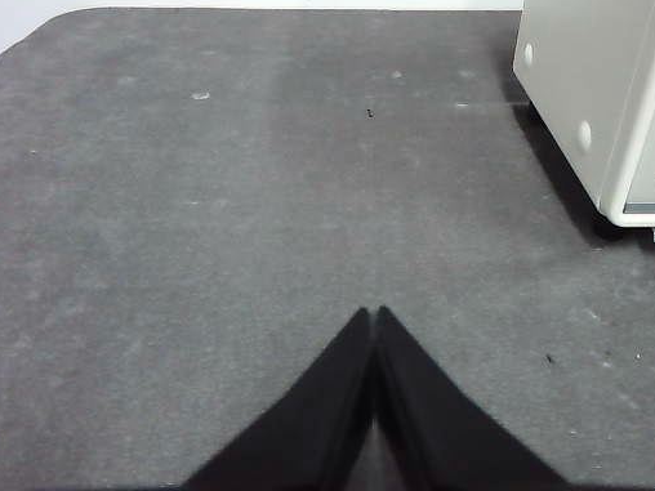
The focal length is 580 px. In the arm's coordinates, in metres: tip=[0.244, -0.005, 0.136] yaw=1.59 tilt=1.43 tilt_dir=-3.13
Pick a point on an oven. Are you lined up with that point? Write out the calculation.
Oven: pixel (636, 52)
Going straight down, the gripper lands: below the picture
Gap right in the picture: about 0.121 m
Gap up in the picture: about 0.174 m
Picture right, in the arm's axes = (cos(yaw), sin(yaw)) = (cos(1.59), sin(1.59)) = (-0.019, 1.000)
Picture up, in the arm's axes = (-sin(yaw), cos(yaw)) = (-1.000, -0.019)
Move = gap right * picture right + gap up * picture up = 0.121 * (-0.019, 1.000) + 0.174 * (-1.000, -0.019) = (-0.176, 0.118) m
Target = tip + move = (0.244, -0.005) + (-0.176, 0.118) = (0.068, 0.113) m
Length of the move = sqrt((-0.176)^2 + 0.118^2) = 0.212 m
Lined up (within 0.02 m)? 0.212 >= 0.02, so no
